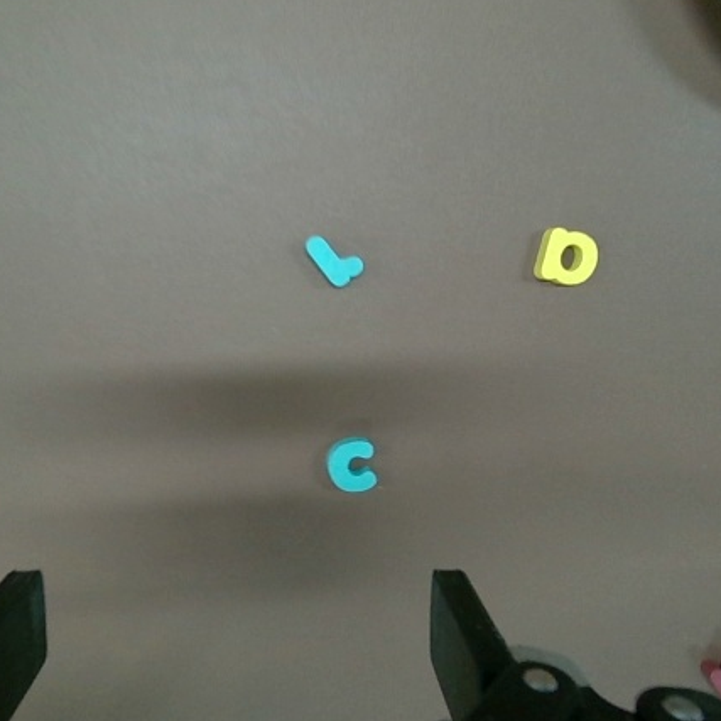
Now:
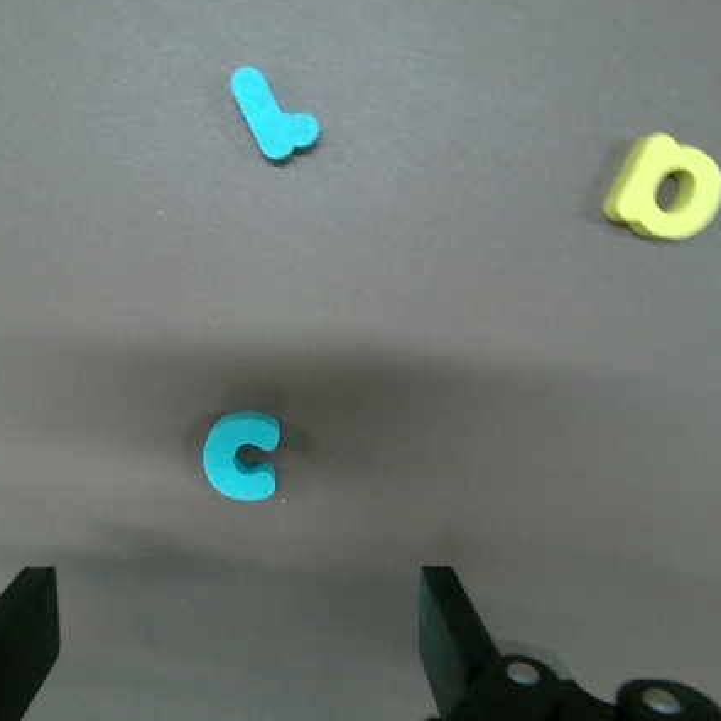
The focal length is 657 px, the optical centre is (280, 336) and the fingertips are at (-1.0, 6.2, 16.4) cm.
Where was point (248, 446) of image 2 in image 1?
[355, 458]
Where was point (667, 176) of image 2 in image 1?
[566, 248]
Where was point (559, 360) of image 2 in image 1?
[526, 364]
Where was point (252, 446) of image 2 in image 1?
[357, 457]
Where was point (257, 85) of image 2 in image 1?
[322, 245]
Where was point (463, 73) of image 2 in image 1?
[439, 213]
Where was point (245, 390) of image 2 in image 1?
[345, 425]
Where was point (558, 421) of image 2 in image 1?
[533, 399]
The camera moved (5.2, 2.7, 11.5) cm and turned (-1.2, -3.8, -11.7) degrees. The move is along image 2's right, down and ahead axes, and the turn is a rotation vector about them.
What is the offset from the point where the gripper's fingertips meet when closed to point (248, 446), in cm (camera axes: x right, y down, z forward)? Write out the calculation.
Same point in image 1: (355, 458)
Lens distortion: small
Corrected for the turn = (355, 458) rotated by (1.2, 3.8, 11.7) degrees = (374, 462)
Parallax in x = 374 - 248 = 126 px
Pixels from centre = 374 - 280 = 94 px
Depth = (focal length · move right - pixels from centre · move ahead) / parallax = (657 · 5.2 - 94 · 11.5) / 126 = (3416.4 - 1081) / 126 = 2335.4 / 126 = 18.5 cm
Right of the camera = (x - centre x) · depth / focal length = (248 - 280) · 18.5 / 657 = -0.9 cm
Down from the camera = (y - centre y) · depth / focal length = (446 - 336) · 18.5 / 657 = 3.1 cm
Offset = (right, down, depth) - fingertips = (-0.9, 3.1, 18.5) - (-1.0, 6.2, 16.4) = (0.1, -3.1, 2.1) cm
Between the fingers? no
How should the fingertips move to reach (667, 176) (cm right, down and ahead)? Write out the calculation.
Same point in image 1: (566, 248)
Lens distortion: small
Corrected for the turn = (566, 248) rotated by (1.2, 3.8, 11.7) degrees = (634, 297)
Parallax in y = 297 - 176 = 121 px
Pixels from centre = 297 - 336 = -39 px
Depth = (focal length · move down - pixels from centre · move ahead) / parallax = (657 · 2.7 - (-39) · 11.5) / 121 = (1773.9 - (-448.5)) / 121 = 2222.4 / 121 = 18.4 cm
Right of the camera = (x - centre x) · depth / focal length = (667 - 280) · 18.4 / 657 = 10.8 cm
Down from the camera = (y - centre y) · depth / focal length = (176 - 336) · 18.4 / 657 = -4.5 cm
Offset = (right, down, depth) - fingertips = (10.8, -4.5, 18.4) - (-1.0, 6.2, 16.4) = (11.8, -10.7, 2.0) cm
Between the fingers? no
